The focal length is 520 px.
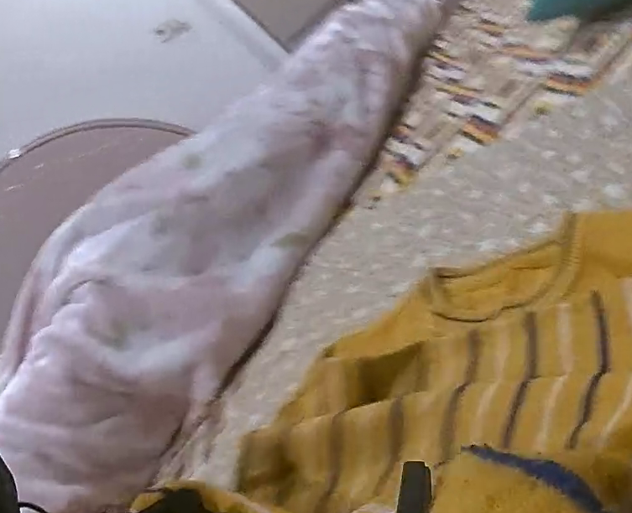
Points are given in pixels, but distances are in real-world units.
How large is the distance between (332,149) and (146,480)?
552mm

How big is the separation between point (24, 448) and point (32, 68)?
149.8 centimetres

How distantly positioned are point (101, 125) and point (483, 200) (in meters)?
1.532

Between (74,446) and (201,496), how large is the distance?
1.356ft

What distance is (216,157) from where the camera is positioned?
2.383 ft

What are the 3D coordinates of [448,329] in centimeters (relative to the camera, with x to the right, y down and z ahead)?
(9.0, 4.9, 34.2)

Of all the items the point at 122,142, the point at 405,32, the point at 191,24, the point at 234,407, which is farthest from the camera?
the point at 191,24

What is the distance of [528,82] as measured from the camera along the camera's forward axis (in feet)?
1.881

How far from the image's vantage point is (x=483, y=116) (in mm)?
603

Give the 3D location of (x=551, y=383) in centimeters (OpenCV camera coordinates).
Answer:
(10.2, 5.4, 20.3)

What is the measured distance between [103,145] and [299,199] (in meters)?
1.173

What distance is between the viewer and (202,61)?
6.740 feet

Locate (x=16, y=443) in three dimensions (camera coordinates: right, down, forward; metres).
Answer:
(-0.427, 0.226, 0.593)

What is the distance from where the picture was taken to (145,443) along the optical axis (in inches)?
26.37

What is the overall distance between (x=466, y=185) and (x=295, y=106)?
0.376 m

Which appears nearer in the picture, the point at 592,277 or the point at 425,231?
the point at 592,277

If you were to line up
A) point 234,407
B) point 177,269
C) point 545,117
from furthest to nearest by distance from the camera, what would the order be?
point 177,269, point 234,407, point 545,117

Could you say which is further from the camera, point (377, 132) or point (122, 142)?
point (122, 142)

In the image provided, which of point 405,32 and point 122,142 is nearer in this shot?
point 405,32

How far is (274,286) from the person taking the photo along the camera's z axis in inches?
26.34

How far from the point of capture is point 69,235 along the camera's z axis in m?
0.723

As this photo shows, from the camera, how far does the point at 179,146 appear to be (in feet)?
2.527

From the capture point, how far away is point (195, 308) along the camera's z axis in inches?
25.24
